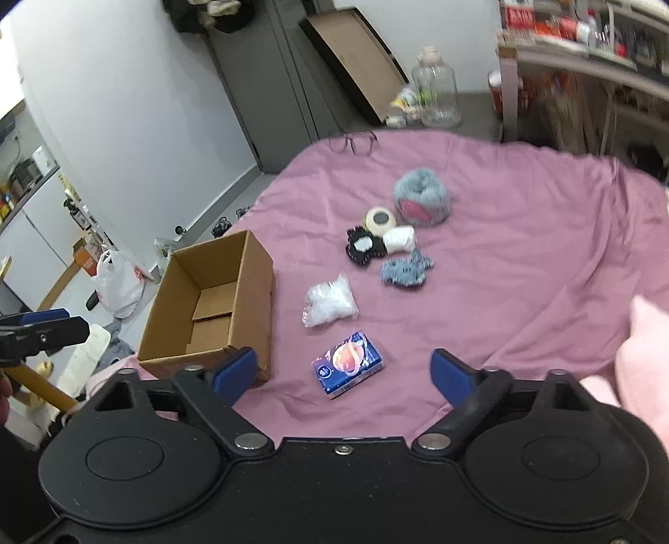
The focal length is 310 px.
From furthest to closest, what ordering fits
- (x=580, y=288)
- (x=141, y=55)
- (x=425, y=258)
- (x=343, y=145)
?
(x=141, y=55), (x=343, y=145), (x=425, y=258), (x=580, y=288)

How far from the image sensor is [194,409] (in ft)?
0.215

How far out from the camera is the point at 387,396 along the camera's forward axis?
0.311 m

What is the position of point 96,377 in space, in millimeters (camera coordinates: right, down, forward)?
(-1066, 436, 978)

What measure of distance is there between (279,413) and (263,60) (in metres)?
1.491

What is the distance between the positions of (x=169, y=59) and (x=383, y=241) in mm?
1481

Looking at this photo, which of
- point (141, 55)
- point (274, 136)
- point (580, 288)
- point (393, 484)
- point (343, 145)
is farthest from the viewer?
point (274, 136)

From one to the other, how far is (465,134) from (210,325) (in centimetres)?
72.8

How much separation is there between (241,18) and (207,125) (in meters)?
0.620

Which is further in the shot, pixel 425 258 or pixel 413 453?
pixel 425 258

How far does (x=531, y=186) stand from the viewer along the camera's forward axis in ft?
1.500

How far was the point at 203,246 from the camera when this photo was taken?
0.450m

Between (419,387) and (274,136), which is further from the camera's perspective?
(274,136)

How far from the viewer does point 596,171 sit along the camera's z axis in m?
0.431

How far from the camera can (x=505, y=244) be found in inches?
15.68

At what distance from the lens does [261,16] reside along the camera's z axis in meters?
0.989

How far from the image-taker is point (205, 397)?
0.072 meters

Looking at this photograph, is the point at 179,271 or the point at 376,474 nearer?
the point at 376,474

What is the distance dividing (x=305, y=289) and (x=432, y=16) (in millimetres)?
1024

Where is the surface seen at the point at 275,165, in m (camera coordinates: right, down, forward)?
(-0.403, -0.658, 1.739)

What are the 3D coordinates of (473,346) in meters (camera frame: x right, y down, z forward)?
(0.142, 0.077, 0.315)

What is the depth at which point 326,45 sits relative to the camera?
0.709 m

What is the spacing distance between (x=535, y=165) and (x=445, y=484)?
2.001ft
